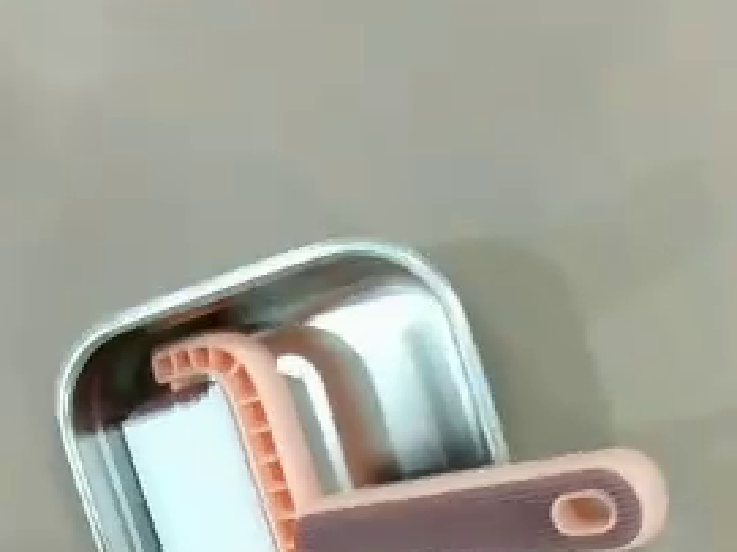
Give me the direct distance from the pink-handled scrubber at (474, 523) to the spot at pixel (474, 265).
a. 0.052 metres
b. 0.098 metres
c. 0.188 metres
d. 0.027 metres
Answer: b
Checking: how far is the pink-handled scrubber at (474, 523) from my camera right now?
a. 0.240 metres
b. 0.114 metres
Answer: a
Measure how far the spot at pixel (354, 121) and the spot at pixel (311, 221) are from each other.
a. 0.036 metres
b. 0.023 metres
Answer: a
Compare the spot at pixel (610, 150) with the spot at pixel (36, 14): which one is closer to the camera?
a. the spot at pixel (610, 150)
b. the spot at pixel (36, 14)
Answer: a
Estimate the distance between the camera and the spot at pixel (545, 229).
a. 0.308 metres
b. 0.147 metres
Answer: a
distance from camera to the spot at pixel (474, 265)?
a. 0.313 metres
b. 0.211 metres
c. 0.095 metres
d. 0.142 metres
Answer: a
